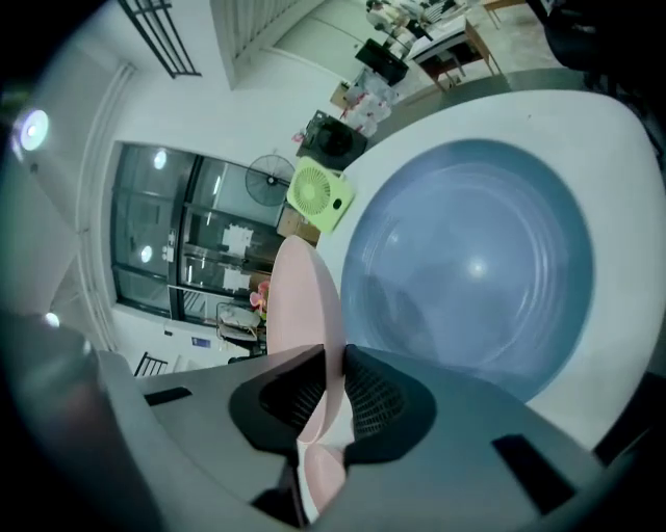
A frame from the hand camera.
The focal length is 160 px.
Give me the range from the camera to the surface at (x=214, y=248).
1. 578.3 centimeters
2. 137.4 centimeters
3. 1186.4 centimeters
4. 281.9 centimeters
4.
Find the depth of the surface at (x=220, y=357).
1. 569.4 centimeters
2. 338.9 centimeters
2.
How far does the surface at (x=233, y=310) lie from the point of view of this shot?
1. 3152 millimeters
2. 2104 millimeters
1.
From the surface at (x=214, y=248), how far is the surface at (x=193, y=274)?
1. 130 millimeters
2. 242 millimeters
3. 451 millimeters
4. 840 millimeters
4.
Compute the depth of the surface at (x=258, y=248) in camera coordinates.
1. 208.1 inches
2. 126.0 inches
2.
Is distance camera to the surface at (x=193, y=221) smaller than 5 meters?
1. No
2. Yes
2.
